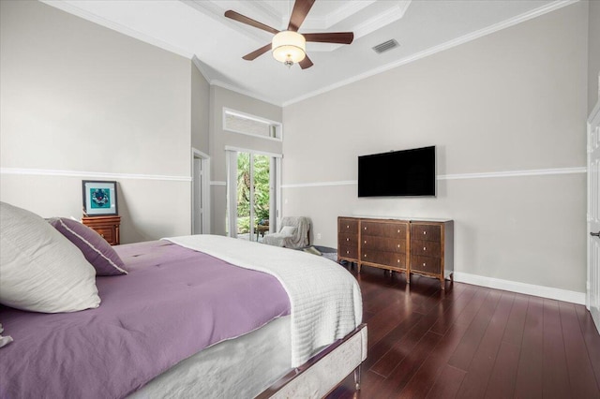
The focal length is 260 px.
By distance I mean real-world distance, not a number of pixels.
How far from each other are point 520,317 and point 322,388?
2.38m

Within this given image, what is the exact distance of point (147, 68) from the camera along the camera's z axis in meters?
3.90

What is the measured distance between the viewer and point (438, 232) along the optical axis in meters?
3.49

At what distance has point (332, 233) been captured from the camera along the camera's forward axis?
17.5ft

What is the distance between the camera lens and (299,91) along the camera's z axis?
18.6 ft

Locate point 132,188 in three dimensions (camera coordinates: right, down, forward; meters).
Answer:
(-2.40, -0.15, 3.78)

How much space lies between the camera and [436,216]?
3922 millimetres

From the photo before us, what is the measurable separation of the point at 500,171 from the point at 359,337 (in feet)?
10.1

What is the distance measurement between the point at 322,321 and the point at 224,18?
12.8ft

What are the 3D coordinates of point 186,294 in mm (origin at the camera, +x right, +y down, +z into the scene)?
(-475, 397, 1102)

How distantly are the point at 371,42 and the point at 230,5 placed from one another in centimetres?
201

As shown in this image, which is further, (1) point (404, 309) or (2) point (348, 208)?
(2) point (348, 208)

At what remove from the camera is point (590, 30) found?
9.16ft

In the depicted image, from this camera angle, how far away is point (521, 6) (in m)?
3.10

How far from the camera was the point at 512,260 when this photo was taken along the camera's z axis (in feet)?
10.8

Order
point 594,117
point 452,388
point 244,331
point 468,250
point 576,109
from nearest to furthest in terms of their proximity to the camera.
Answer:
1. point 244,331
2. point 452,388
3. point 594,117
4. point 576,109
5. point 468,250

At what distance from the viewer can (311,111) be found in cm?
575

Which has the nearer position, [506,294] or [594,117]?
[594,117]

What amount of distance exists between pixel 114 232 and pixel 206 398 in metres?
3.18

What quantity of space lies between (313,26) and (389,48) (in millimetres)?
1192

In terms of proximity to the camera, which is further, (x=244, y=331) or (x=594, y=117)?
(x=594, y=117)

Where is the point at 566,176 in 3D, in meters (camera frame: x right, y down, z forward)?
(3.00, -0.26, 2.97)

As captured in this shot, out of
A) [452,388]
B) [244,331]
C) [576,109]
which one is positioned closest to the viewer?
[244,331]
